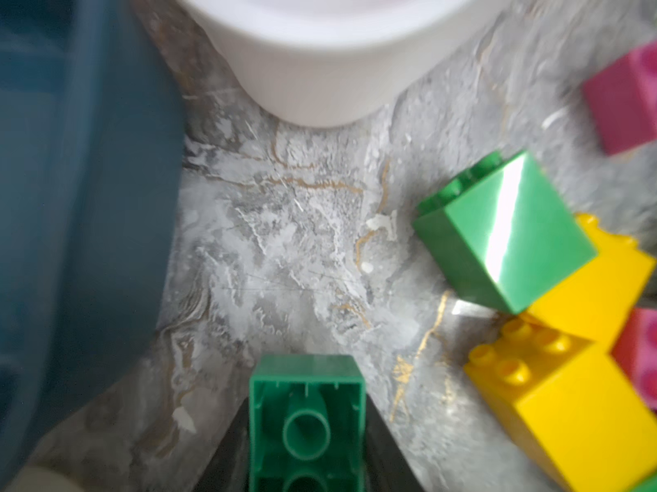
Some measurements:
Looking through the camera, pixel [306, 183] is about 12.1 cm away.
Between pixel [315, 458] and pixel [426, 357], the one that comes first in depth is pixel [315, 458].
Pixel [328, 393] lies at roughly 8.7 cm from the camera.
